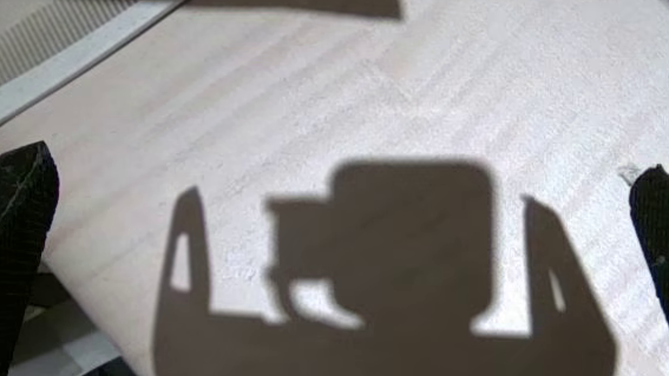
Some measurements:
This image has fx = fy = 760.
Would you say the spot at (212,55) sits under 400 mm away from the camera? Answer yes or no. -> Yes
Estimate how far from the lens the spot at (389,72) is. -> Along the camera's viewing axis, the spot at (389,72) is 230 mm out.
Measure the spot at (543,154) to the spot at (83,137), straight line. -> The direct distance between the spot at (543,154) and the spot at (83,137) works out to 141 mm.
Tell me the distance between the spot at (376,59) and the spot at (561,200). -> A string stretched from the spot at (376,59) to the spot at (561,200) would measure 67 mm.
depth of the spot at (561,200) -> Along the camera's viewing axis, the spot at (561,200) is 222 mm out.
